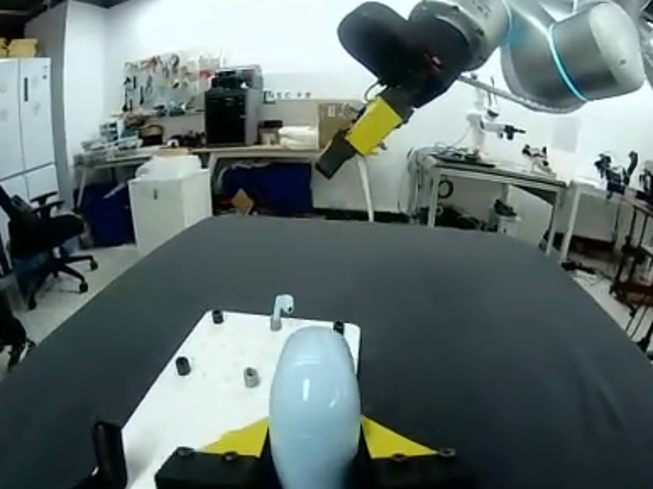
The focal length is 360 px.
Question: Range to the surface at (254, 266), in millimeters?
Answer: Roughly 486 mm.

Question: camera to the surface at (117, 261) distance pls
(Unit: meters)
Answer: 2.419 m.

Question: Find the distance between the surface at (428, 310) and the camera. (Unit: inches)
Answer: The surface at (428, 310) sits about 15.3 in away.

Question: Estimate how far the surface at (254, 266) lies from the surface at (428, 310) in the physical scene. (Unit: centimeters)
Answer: 24.0 cm

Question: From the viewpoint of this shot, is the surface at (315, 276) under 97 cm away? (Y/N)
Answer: Y.

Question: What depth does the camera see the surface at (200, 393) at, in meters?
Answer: Approximately 0.243 m.

